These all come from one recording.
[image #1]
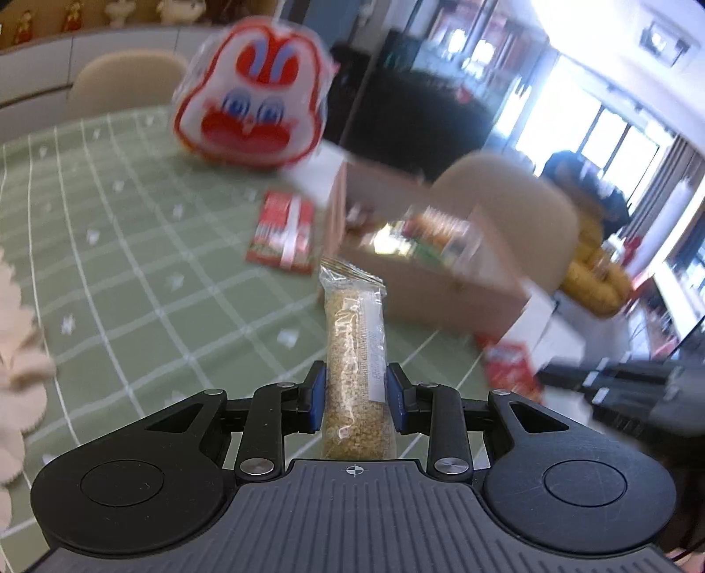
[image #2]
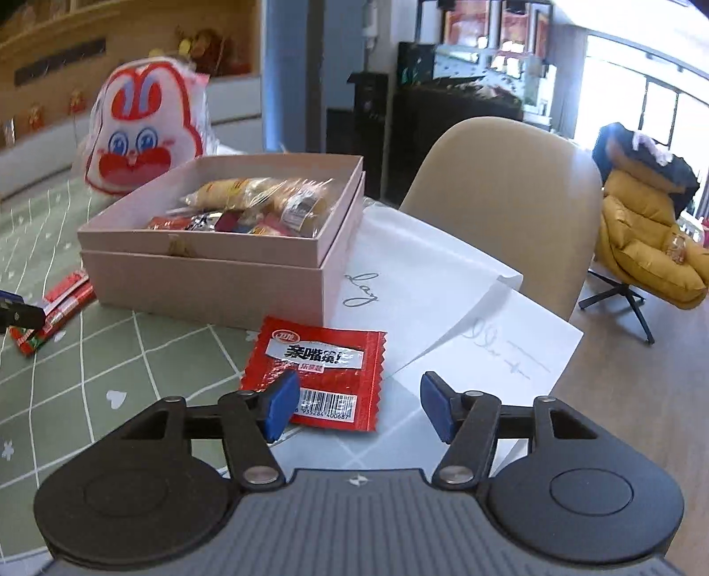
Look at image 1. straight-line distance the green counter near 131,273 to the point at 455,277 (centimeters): 28
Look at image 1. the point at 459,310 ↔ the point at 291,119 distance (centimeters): 32
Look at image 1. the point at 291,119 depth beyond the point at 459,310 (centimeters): 10
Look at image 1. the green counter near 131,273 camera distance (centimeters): 23
